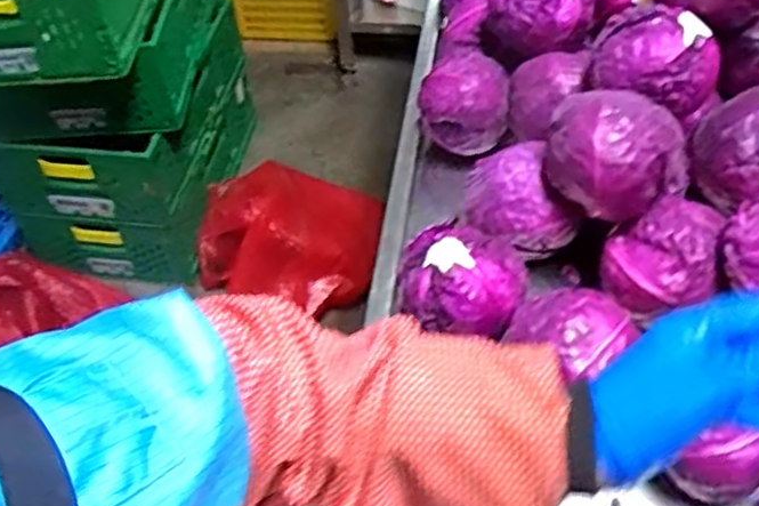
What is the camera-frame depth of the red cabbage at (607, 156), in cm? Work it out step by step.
Opposite edges: (543, 160), (688, 160)
Physical size across the view ≈ 13.6 cm
Size in the image = 688 - 543 = 145 px
Focal length ≈ 760 px
Distance = focal length * physical size / size in the image = 760 * 13.6 / 145 = 71.3 cm
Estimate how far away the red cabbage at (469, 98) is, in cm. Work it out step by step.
Opposite edges: (463, 51), (463, 157)
Physical size across the view ≈ 12.6 cm
Size in the image = 157 - 51 = 106 px
Distance = focal length * physical size / size in the image = 760 * 12.6 / 106 = 90.3 cm
